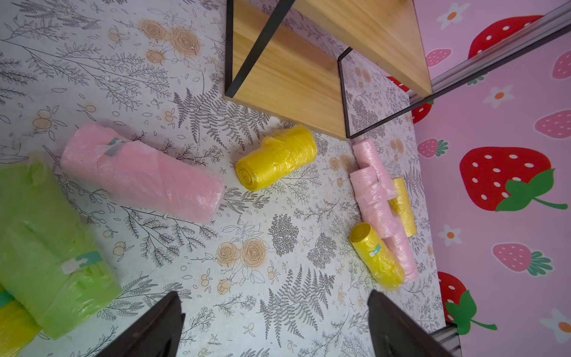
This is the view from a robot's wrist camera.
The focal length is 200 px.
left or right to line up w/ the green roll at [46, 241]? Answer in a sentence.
With the gripper as reference, the green roll at [46, 241] sits to the left.

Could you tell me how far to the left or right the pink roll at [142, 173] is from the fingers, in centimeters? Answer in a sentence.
To be in line with the pink roll at [142, 173], the fingertips should slide 13.4 cm left.

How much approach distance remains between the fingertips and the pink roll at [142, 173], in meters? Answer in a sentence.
In the gripper's forward direction, the gap from the tips to the pink roll at [142, 173] measures 0.119 m.

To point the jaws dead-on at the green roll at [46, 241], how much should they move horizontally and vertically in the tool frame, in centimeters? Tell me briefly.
Move 18.5 cm left and 2.1 cm down.

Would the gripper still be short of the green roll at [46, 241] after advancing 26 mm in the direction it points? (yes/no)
yes

